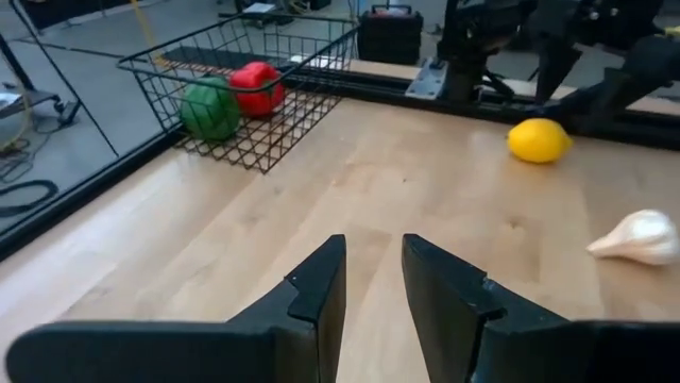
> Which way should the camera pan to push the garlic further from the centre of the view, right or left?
left
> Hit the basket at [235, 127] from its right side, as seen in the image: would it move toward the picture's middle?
no
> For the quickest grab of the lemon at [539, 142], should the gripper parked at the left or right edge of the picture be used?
right
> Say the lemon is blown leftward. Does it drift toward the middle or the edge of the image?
the middle
